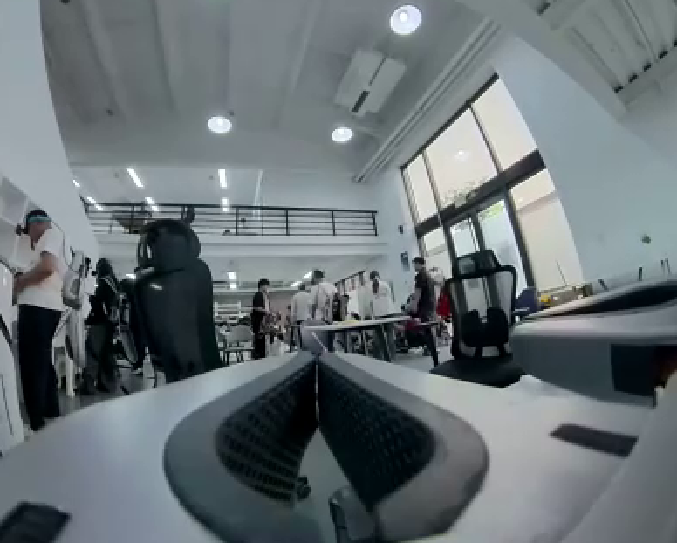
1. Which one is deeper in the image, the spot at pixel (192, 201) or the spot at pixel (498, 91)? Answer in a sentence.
Of the pair the spot at pixel (498, 91) and the spot at pixel (192, 201), the one farther out is the spot at pixel (192, 201).
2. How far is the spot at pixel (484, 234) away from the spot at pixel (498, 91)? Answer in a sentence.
The straight-line distance between the spot at pixel (484, 234) and the spot at pixel (498, 91) is 2.74m.
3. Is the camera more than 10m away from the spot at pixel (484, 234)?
No
